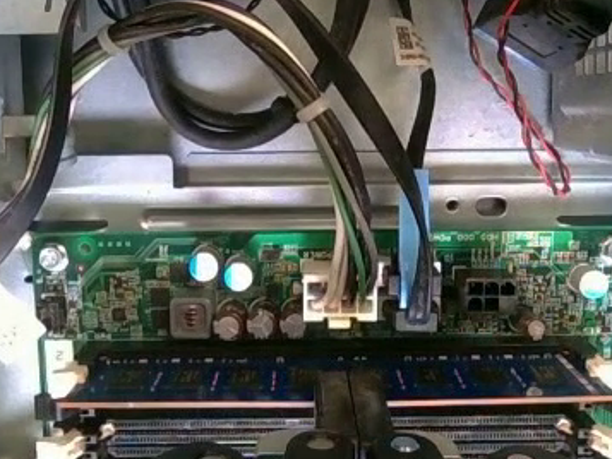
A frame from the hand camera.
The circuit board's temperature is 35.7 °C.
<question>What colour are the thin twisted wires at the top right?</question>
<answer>Red and black</answer>
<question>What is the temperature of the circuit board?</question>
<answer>35.7 °C</answer>
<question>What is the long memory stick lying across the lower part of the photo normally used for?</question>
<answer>It holds data that a computer is working with while it runs.</answer>
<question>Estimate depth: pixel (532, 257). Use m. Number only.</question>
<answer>0.19</answer>
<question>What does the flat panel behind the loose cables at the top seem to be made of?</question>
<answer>Bare grey metal</answer>
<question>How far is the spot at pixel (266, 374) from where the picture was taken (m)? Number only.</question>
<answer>0.19</answer>
